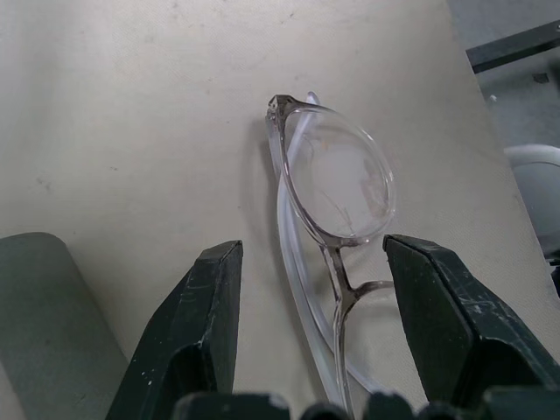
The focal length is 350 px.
1. How far away does the spot at pixel x=124, y=297 sit from the point where this was shot?
about 4.7 in
2. Relative to the camera, is the spot at pixel x=113, y=346 farther off than the spot at pixel x=445, y=65? Reply YES or NO.
NO
3. How far is the spot at pixel x=20, y=219 from me, looking through this camera?
about 5.0 in
